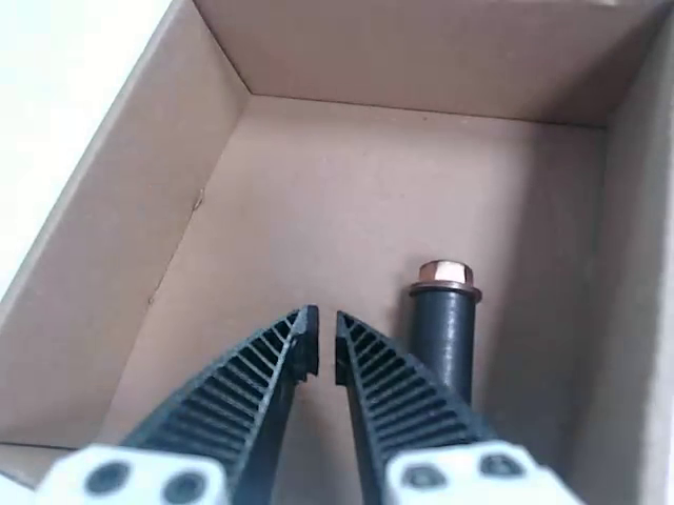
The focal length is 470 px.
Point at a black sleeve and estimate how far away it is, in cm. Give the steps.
Pixel: (448, 359)
Opposite edges: (408, 345), (473, 348)
Span in pixels = sqrt((473 - 408)**2 + (348 - 345)**2) = 65 px
Actual span ~ 2.0 cm
Distance = focal length * actual span / span in pixels = 470 * 2.0 / 65 = 14.5 cm
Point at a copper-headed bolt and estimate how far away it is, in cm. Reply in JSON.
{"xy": [444, 276], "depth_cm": 15.4}
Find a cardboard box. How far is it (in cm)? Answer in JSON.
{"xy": [106, 233], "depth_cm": 16.3}
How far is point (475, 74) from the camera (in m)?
0.178
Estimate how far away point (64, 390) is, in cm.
15.8
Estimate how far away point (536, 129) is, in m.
0.191
